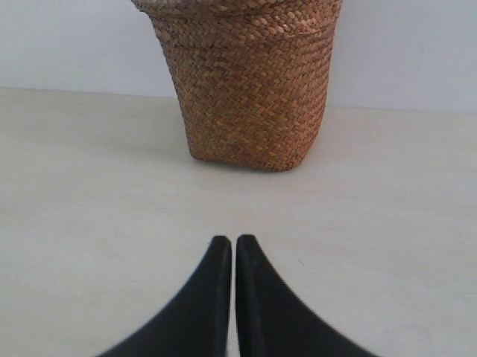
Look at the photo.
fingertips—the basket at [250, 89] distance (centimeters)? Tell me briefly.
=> Around 30.7 centimeters, I'd say.
